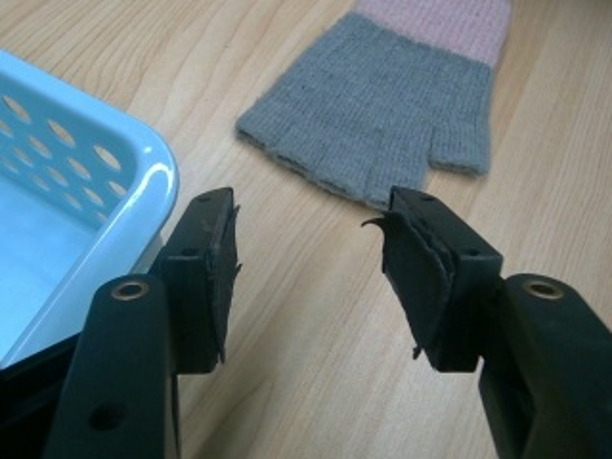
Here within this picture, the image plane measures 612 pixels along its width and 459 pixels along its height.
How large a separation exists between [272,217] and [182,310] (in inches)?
4.12

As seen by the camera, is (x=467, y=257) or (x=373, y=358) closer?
(x=467, y=257)

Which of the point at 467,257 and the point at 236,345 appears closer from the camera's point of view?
the point at 467,257

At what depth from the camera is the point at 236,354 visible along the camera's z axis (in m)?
0.154

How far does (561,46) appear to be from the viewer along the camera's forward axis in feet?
0.849

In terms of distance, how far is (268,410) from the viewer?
147mm

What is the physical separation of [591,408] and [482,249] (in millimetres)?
34

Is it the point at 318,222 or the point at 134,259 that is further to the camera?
the point at 318,222

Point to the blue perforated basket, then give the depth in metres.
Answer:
[67, 144], 0.108 metres

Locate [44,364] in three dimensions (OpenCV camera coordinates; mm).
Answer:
(-41, 21, 62)

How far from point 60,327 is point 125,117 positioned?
0.051 meters

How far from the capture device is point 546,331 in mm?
64

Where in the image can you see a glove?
[373,115]

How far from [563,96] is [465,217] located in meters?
0.109

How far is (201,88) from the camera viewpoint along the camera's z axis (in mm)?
207

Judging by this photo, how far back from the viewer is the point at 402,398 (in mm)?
156

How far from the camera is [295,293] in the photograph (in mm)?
168

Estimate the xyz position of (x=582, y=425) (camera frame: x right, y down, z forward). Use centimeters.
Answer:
(3.2, 2.3, 4.9)

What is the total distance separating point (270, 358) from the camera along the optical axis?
6.11 inches
